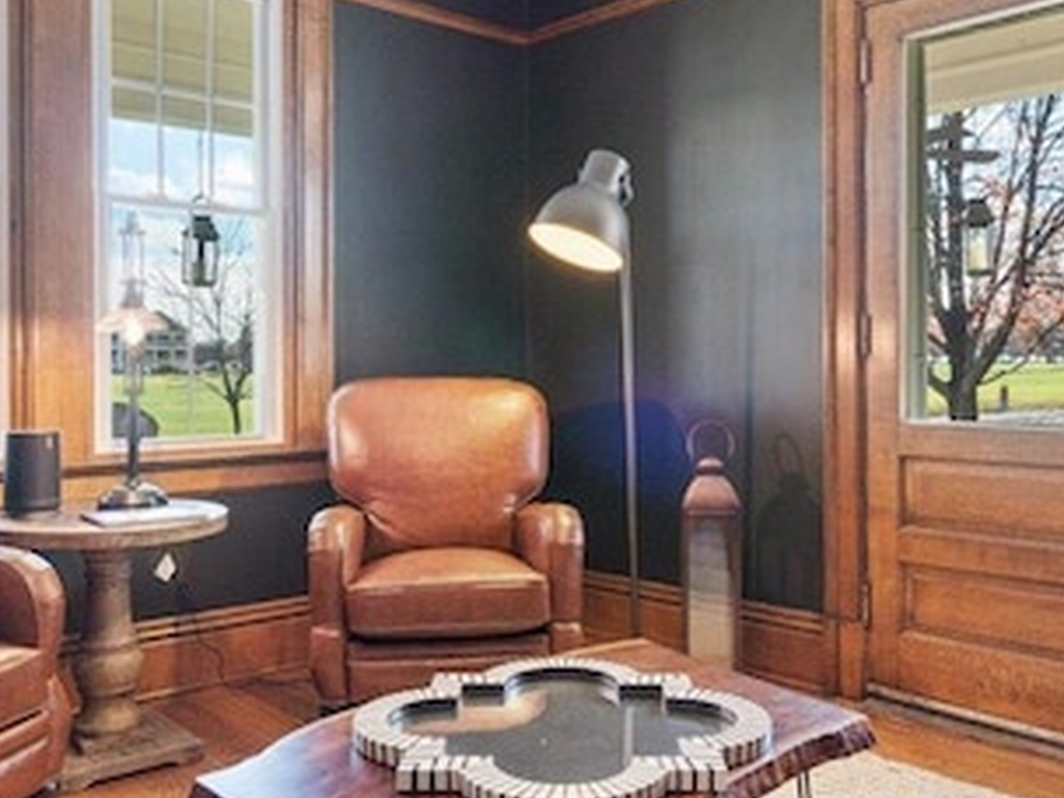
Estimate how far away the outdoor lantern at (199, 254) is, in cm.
375.4
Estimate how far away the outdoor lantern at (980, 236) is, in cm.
332.8
